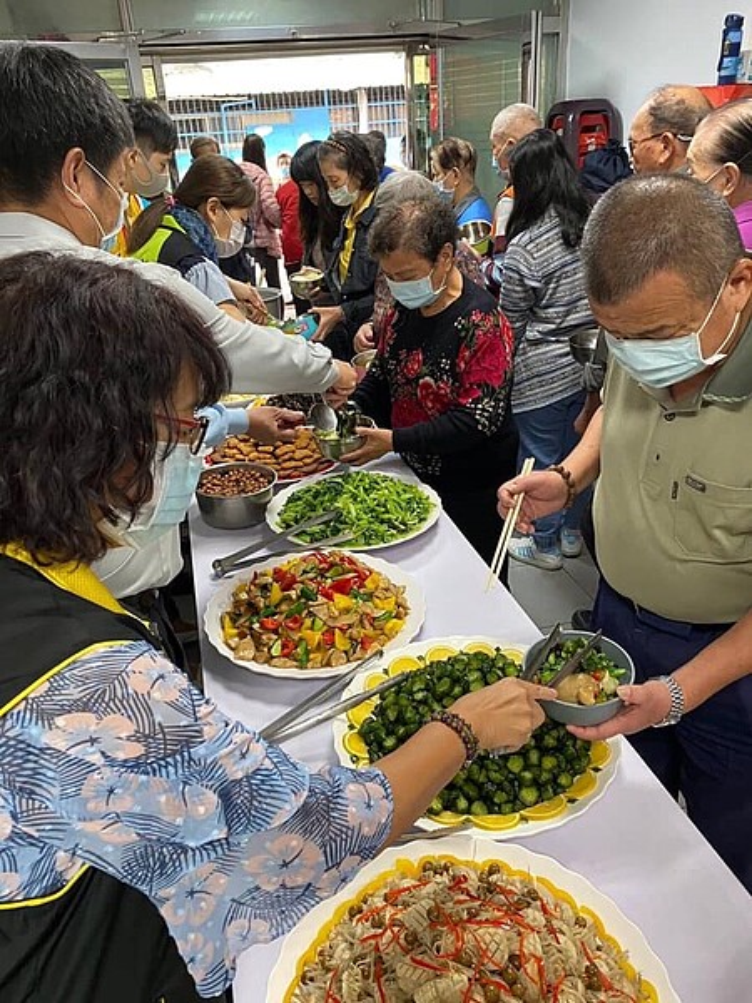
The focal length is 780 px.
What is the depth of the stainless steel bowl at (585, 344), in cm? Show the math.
Opposite edges: (583, 328), (583, 366)
Real span ≈ 15.0 cm
Span in pixels = 366 - 328 = 38 px
Distance from the camera = focal length · real span / span in pixels = 780 · 15.0 / 38 = 307.9 cm
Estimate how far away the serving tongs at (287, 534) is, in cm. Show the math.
Opposite edges: (212, 571), (340, 514)
Real span ≈ 35.9 cm
Span in pixels = √((340 - 212)² + (571 - 514)²) = 140 px
Distance from the camera = focal length · real span / span in pixels = 780 · 35.9 / 140 = 200.0 cm
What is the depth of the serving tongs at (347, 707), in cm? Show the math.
Opposite edges: (270, 740), (409, 675)
Real span ≈ 27.2 cm
Span in pixels = √((409 - 270)² + (740 - 675)²) = 153 px
Distance from the camera = focal length · real span / span in pixels = 780 · 27.2 / 153 = 138.7 cm
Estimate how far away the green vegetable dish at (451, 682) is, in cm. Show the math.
Opposite edges: (417, 668), (534, 807)
Real span ≈ 29.0 cm
Span in pixels = √((534 - 417)² + (807 - 668)²) = 182 px
Distance from the camera = focal length · real span / span in pixels = 780 · 29.0 / 182 = 124.3 cm
